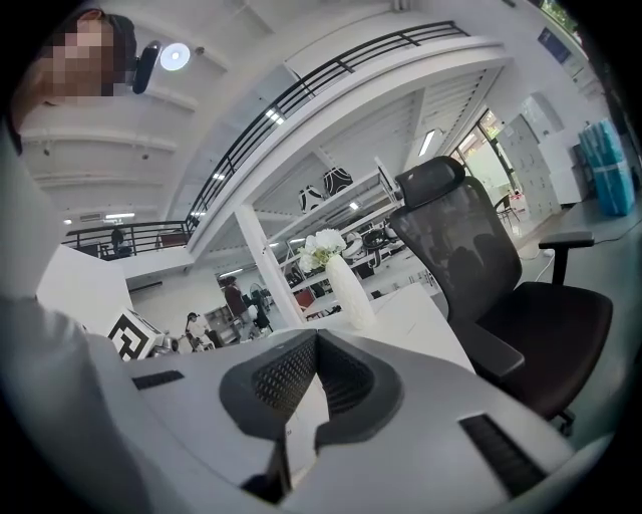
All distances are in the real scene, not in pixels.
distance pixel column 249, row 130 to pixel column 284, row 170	1.4 meters
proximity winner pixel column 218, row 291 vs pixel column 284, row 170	pixel column 284, row 170
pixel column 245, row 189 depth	2.2 meters
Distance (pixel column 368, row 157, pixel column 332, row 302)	3.2 meters
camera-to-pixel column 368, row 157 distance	3.0 meters
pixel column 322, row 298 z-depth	2.6 meters
